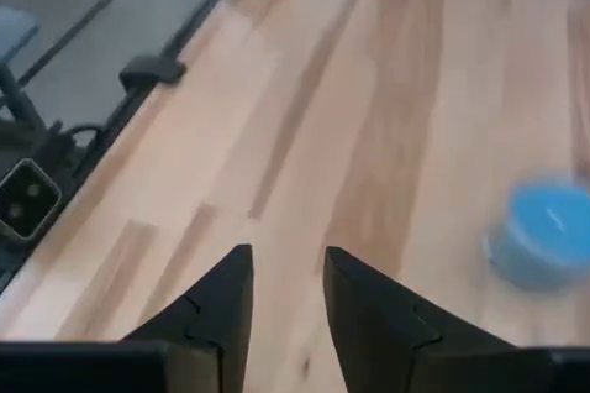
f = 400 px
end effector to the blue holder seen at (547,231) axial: 0.075 m
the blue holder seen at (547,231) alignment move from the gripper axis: Right 0.129 m / down 0.027 m
